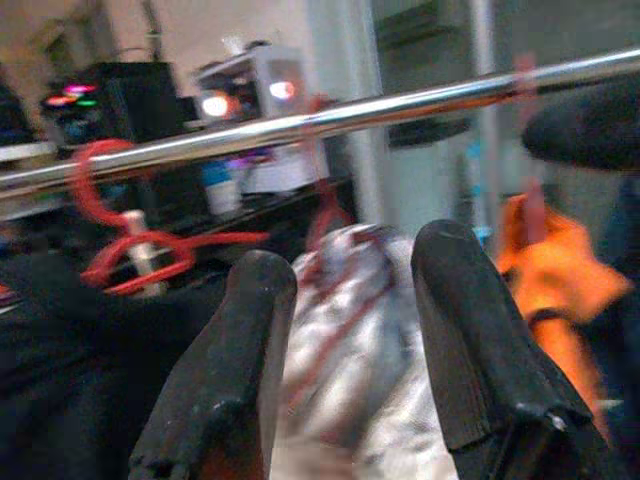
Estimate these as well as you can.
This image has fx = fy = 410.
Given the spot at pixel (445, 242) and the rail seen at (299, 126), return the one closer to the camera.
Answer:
The spot at pixel (445, 242)
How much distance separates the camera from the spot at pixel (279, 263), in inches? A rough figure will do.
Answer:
4 inches
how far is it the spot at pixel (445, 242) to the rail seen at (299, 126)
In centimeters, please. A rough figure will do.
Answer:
23 centimeters
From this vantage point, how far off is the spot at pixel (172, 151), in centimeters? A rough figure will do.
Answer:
32 centimeters
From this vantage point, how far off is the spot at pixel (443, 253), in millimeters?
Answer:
86 millimeters
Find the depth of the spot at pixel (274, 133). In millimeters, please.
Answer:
306 millimeters
